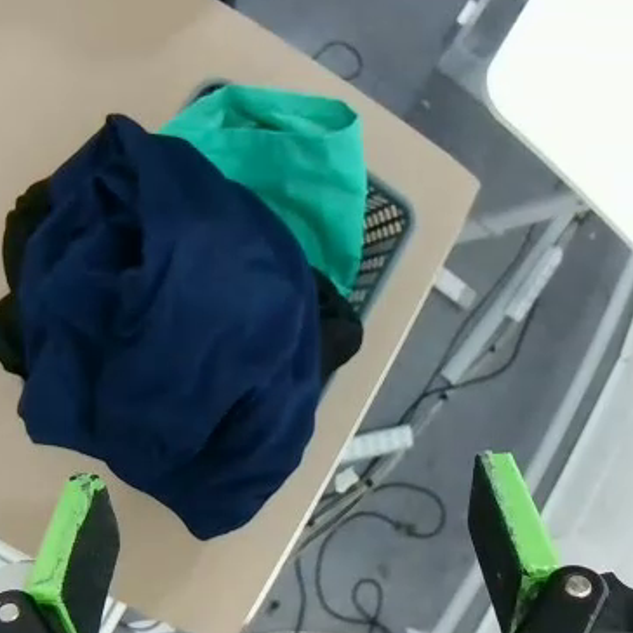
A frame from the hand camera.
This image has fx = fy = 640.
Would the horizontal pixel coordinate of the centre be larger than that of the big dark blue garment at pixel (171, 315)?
yes

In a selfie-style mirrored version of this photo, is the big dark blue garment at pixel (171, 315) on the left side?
no

